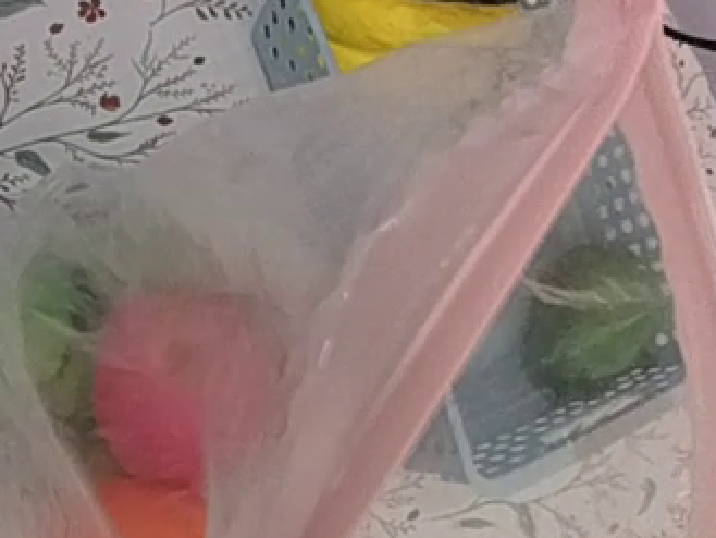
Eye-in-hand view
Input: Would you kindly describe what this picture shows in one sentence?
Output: A sheer, pink-edged bag or cloth covers much of the view, with pink, green and orange items visible through it, and blue-grey perforated baskets holding a green item and a yellow item on a surface with a plant pattern.
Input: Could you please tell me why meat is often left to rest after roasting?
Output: Resting helps the meat keep more of its juices when it is cut.
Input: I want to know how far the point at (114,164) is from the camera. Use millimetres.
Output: 369 mm
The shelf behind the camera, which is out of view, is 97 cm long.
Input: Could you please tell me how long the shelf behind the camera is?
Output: The shelf behind the camera is 97 cm long.
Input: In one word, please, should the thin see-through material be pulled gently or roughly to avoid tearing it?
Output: Gently
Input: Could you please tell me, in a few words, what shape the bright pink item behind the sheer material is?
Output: Roughly round
